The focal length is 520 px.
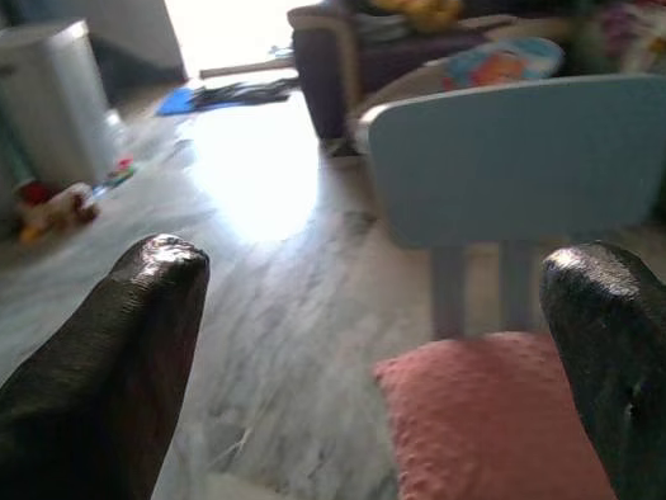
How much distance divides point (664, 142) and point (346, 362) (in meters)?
0.703

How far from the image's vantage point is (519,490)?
18.87 inches

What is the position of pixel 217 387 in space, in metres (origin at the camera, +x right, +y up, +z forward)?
(-0.234, -0.280, 1.063)

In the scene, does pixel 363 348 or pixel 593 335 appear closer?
pixel 593 335

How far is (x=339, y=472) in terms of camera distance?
0.886 metres

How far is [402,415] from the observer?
1.826 feet

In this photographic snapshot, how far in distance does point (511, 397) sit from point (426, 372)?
0.095m

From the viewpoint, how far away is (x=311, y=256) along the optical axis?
139.0 cm

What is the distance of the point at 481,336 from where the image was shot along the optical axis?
637mm

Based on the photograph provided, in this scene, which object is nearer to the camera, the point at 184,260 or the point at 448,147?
the point at 184,260

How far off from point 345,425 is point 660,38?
1148mm

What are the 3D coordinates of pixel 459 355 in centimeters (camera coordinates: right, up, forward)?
(14.9, -12.4, 61.0)

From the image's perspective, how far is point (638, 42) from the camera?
4.153 ft

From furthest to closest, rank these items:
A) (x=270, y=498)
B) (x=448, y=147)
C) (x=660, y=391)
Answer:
1. (x=270, y=498)
2. (x=448, y=147)
3. (x=660, y=391)

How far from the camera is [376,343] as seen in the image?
1111 millimetres

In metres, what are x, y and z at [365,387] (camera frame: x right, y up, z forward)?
(0.065, -0.269, 1.018)

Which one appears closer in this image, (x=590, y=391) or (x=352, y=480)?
(x=590, y=391)

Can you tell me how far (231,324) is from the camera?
121.2cm

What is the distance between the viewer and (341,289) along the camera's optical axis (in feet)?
4.163

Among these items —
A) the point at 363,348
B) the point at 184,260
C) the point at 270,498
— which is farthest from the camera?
the point at 363,348

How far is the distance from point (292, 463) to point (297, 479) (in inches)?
1.18

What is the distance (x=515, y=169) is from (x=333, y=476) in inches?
23.48
